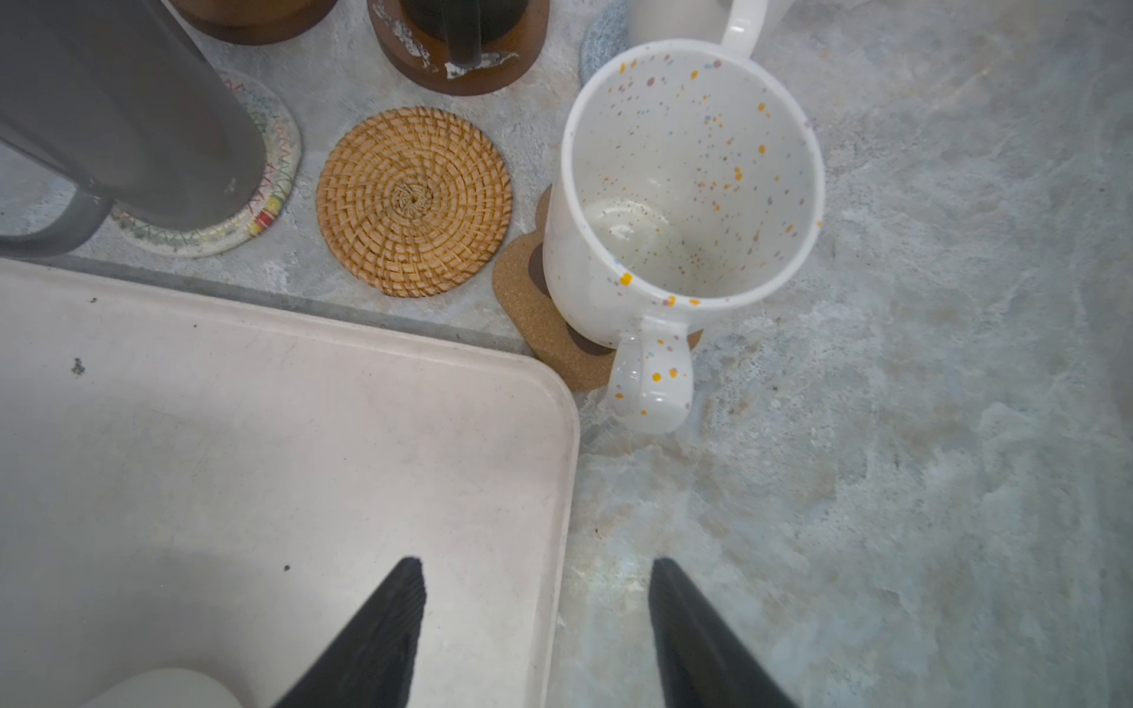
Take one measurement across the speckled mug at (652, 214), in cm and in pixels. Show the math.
Physical span ≈ 7.8 cm
Edge pixels: (561, 145), (762, 298)
Apparent span = √((762 − 561)² + (298 − 145)²) = 253 px
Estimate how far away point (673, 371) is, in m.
0.125
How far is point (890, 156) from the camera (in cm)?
25.7
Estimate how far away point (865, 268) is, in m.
0.243
